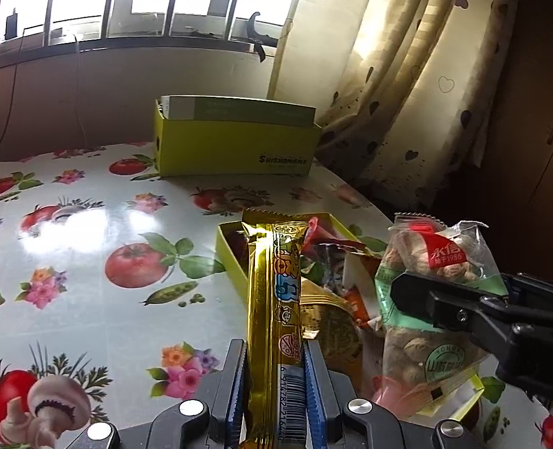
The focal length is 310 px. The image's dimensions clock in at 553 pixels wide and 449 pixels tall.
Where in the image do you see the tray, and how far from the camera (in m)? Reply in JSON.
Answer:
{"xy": [224, 242], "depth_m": 0.295}

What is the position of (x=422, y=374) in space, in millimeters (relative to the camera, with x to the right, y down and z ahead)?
(68, 66, 116)

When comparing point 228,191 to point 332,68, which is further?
point 332,68

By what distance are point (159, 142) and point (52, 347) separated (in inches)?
13.21

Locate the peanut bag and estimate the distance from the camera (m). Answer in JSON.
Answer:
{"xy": [427, 257], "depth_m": 0.121}

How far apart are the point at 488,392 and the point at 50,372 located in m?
0.423

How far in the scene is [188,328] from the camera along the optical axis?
239 mm

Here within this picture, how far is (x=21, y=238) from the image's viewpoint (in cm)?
27.4

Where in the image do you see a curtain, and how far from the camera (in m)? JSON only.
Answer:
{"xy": [412, 89], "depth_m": 0.760}

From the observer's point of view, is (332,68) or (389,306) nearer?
(389,306)

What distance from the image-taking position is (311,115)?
19.47 inches

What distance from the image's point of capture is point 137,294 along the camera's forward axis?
0.255 metres

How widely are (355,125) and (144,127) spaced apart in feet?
1.647

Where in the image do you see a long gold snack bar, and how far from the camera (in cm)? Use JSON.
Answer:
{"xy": [274, 277], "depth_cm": 12.4}

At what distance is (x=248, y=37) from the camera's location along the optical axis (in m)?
0.651

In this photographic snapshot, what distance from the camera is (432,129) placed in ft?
2.687

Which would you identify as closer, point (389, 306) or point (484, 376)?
point (389, 306)

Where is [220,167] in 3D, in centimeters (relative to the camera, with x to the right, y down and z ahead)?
(-9.0, -9.5, 48.6)

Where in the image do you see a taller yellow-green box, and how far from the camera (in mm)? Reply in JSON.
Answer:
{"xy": [234, 148], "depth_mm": 475}

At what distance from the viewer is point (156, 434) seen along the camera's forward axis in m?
0.059

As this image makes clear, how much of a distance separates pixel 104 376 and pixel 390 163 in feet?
3.008

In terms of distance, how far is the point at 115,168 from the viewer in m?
0.456
